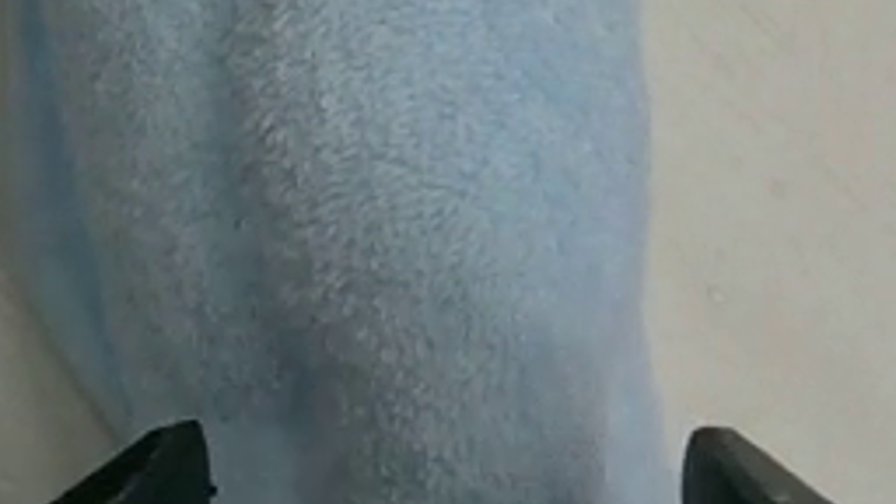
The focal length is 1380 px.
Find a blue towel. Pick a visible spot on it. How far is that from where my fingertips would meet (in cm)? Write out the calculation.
Where the fingertips would meet: at (442, 464), depth ≈ 14.9 cm
Blue towel: at (330, 85), depth ≈ 15.5 cm
Forward = object depth - fingertip depth = 15.5 - 14.9 = 0.6 cm
Right of the fingertips ≈ -1.3 cm
Down from the fingertips ≈ -4.2 cm
Straight-line distance = √(forward² + right² + down²) = √(0.6² + (-1.3)² + (-4.2)²) = 4.4 cm
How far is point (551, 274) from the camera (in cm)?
16.3
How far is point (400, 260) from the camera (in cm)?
15.3
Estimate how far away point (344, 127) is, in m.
0.154
